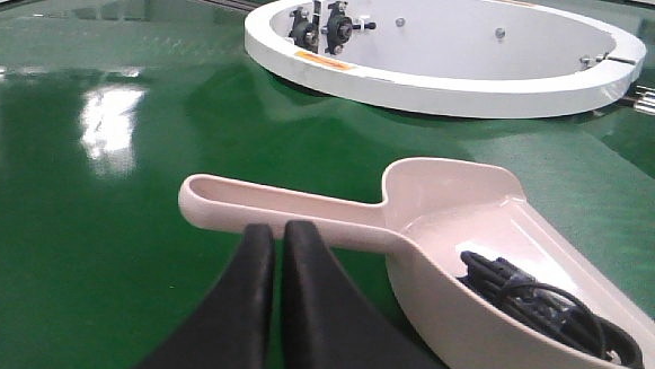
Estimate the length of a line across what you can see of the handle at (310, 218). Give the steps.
Real span ≈ 11.6 cm
Opposite edges: (179, 197), (394, 232)
Span in pixels = √((394 - 179)² + (232 - 197)²) = 218 px
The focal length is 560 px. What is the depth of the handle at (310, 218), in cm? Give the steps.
Distance = focal length · real span / span in pixels = 560 · 11.6 / 218 = 29.8 cm
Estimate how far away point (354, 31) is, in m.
1.119
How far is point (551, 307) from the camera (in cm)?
31.2
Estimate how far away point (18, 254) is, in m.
0.375
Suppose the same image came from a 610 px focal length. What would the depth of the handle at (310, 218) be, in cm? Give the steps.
Distance = focal length · real span / span in pixels = 610 · 11.6 / 218 = 32.5 cm
